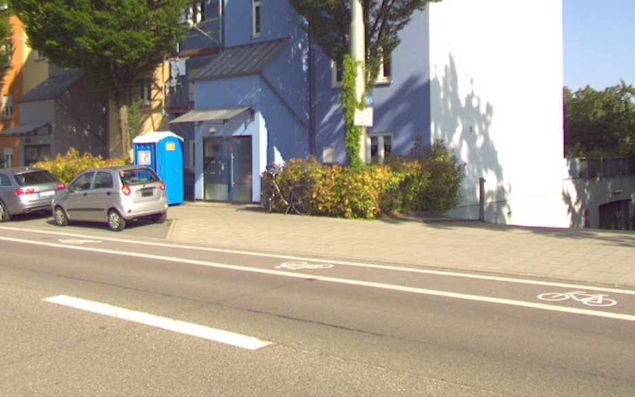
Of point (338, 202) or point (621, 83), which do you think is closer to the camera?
point (338, 202)

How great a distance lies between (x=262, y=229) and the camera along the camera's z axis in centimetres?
1547

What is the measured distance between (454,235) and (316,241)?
292 cm

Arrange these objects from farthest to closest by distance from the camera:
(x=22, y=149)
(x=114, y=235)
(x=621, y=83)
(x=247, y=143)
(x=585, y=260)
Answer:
1. (x=621, y=83)
2. (x=22, y=149)
3. (x=247, y=143)
4. (x=114, y=235)
5. (x=585, y=260)

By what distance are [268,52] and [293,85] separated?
128cm

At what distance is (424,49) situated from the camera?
19.4 meters

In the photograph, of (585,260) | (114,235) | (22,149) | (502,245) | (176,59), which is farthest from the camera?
(22,149)

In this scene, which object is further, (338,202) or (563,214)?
(563,214)

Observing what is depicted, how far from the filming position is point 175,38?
2328cm

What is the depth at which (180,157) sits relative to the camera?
20863 mm

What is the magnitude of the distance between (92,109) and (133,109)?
2.06m

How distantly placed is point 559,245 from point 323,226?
525cm

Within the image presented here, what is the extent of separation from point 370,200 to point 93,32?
10.9 m

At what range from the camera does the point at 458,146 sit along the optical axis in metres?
20.8

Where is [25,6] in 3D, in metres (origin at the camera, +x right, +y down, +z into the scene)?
(-9.85, -6.28, 21.74)

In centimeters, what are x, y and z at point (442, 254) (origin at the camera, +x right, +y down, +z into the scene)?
(211, 91, 1175)

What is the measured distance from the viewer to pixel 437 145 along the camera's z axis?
749 inches

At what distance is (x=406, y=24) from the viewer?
56.8ft

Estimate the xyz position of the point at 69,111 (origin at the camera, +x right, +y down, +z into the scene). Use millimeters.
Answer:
(-10251, -3464, 27113)

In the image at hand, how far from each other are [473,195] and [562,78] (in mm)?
9836

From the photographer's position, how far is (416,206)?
18.0 meters

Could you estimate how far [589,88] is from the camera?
48.6 m

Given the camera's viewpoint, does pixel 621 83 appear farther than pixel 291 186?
Yes
